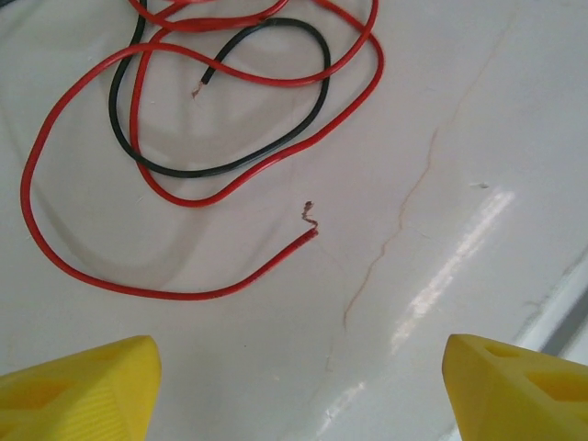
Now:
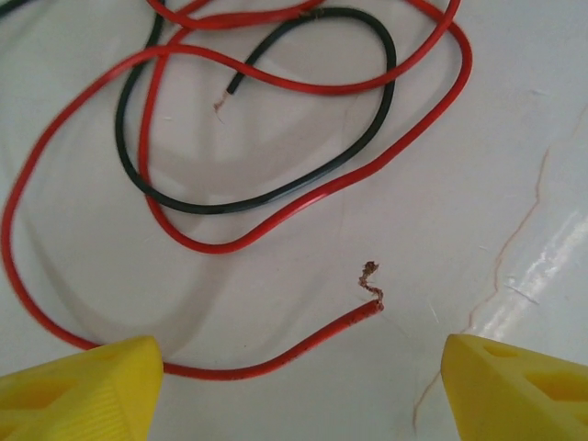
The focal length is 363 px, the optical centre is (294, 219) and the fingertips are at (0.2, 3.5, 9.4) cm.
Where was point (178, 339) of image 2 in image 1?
[168, 273]
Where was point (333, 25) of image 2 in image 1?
[283, 32]
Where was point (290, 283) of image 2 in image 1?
[253, 227]
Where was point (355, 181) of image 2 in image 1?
[300, 150]
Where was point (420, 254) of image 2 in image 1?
[348, 205]
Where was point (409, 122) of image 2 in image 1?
[340, 108]
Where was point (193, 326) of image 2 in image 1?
[179, 262]
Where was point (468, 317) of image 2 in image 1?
[381, 248]
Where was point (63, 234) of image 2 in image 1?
[70, 196]
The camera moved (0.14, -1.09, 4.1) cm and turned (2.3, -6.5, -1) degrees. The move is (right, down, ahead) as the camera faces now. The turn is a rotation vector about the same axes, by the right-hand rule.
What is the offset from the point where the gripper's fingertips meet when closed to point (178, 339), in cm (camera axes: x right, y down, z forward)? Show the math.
In image 1: (168, 273)
Lens distortion: small
Corrected for the turn = (168, 273) rotated by (-2.3, 6.5, 1) degrees = (211, 284)
Shift in y = 284 − 339 = -55 px
Pixels from centre = 284 − 219 = 65 px
Depth = (focal length × move down − pixels from centre × move ahead) ÷ shift = (363 × (-1.09) − 65 × 4.1) ÷ (-55) = (-395.67 − 266.5) ÷ (-55) = -662.17 ÷ (-55) = 12.0 cm
Right of the camera = (x − centre x) × depth ÷ focal length = (178 − 294) × 12.0 ÷ 363 = -3.8 cm
Down from the camera = (y − centre y) × depth ÷ focal length = (339 − 219) × 12.0 ÷ 363 = 4.0 cm
Offset = (right, down, depth) − fingertips = (-3.8, 4.0, 12.0) − (0.2, 3.5, 9.4) = (-4.0, 0.5, 2.6) cm
If I closed now, would that point be between the fingertips? no
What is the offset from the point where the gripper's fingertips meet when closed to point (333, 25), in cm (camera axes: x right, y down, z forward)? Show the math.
In image 1: (283, 32)
Lens distortion: small
Corrected for the turn = (283, 32) rotated by (-2.3, 6.5, 1) degrees = (327, 50)
Shift in y = 50 − 25 = 25 px
Pixels from centre = 50 − 219 = -169 px
Depth = (focal length × move down − pixels from centre × move ahead) ÷ shift = (363 × (-1.09) − (-169) × 4.1) ÷ 25 = (-395.67 − (-692.9)) ÷ 25 = 297.23 ÷ 25 = 11.9 cm
Right of the camera = (x − centre x) × depth ÷ focal length = (333 − 294) × 11.9 ÷ 363 = 1.3 cm
Down from the camera = (y − centre y) × depth ÷ focal length = (25 − 219) × 11.9 ÷ 363 = -6.4 cm
Offset = (right, down, depth) − fingertips = (1.3, -6.4, 11.9) − (0.2, 3.5, 9.4) = (1.1, -9.9, 2.5) cm
If I closed now, would that point be between the fingertips? no
